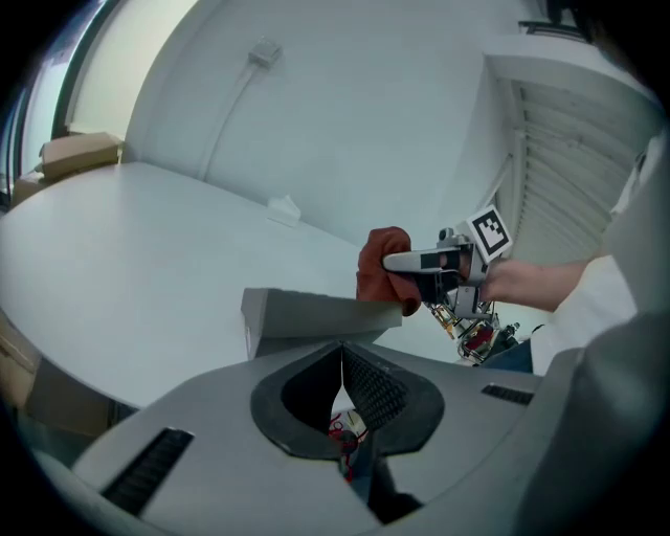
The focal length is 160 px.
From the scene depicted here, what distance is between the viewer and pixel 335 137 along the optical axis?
1.668 feet

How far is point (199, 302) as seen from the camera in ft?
0.528

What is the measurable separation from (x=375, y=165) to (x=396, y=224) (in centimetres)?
40.0

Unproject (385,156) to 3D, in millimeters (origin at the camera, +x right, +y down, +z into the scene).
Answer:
(224, -508, 624)

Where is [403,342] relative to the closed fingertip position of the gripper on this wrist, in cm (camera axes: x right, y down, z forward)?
(14.3, 12.1, 21.4)

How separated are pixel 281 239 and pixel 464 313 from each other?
16.70 inches

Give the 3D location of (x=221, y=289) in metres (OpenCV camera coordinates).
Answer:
(-0.166, 0.033, 0.196)

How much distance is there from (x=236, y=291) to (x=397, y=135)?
0.849 meters

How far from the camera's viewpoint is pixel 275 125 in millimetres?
416

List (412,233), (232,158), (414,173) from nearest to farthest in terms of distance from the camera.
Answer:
(232,158), (414,173), (412,233)

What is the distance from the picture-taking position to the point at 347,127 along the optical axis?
1.621ft

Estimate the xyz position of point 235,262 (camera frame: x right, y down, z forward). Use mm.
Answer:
(-181, -8, 252)

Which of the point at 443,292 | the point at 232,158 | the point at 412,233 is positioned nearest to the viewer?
the point at 443,292

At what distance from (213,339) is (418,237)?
1.268 meters

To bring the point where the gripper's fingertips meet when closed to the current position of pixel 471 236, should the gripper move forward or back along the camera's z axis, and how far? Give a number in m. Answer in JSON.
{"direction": "forward", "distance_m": 0.060}

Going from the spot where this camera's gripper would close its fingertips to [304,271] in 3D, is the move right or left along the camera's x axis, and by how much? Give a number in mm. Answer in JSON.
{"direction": "left", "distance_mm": 83}

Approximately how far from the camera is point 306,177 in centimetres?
56.9

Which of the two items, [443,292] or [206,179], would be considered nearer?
[443,292]

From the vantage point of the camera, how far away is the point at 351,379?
3.61 inches

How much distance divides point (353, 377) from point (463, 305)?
7.74 inches

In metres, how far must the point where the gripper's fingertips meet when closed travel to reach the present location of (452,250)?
0.182

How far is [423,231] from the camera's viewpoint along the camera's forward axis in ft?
3.625

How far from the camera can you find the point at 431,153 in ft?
2.278

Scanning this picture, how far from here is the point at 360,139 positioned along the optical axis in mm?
542

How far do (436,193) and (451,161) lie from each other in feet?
0.799
